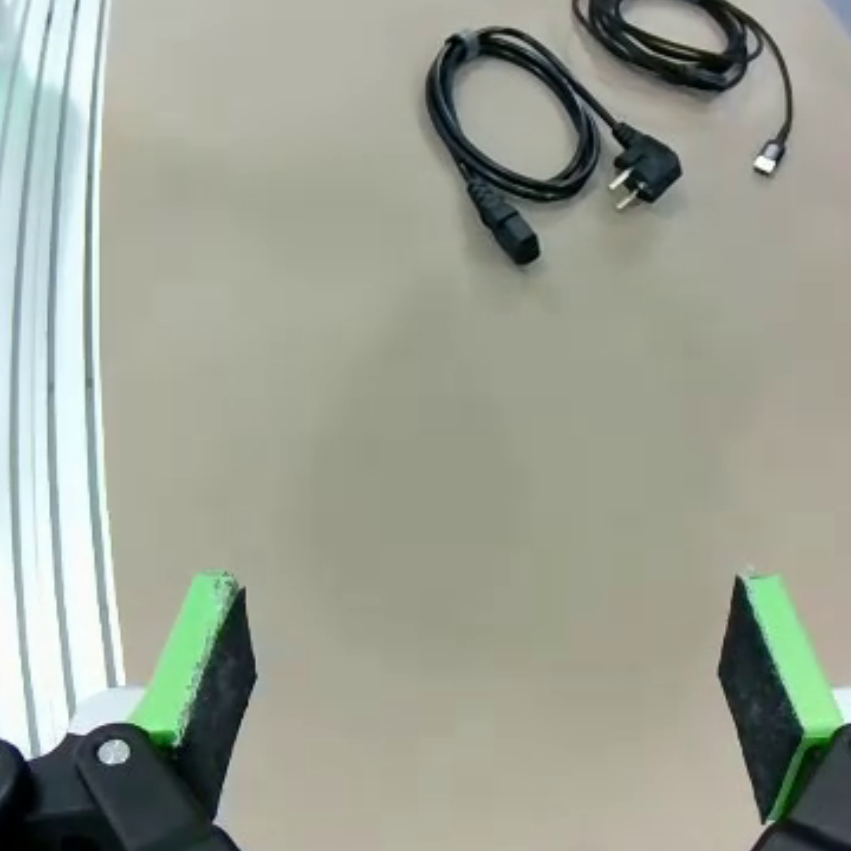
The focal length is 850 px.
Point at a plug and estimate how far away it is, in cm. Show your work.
Position in the image: (648, 164)
Edges: (616, 166), (680, 169)
Size in the image = sqrt((680 - 616)^2 + (169 - 166)^2) = 64 px
Real size: about 3.9 cm
Depth = focal length * real size / size in the image = 850 * 3.9 / 64 = 51.8 cm
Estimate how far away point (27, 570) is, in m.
0.516
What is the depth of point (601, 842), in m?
0.346
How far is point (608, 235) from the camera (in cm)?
50.5
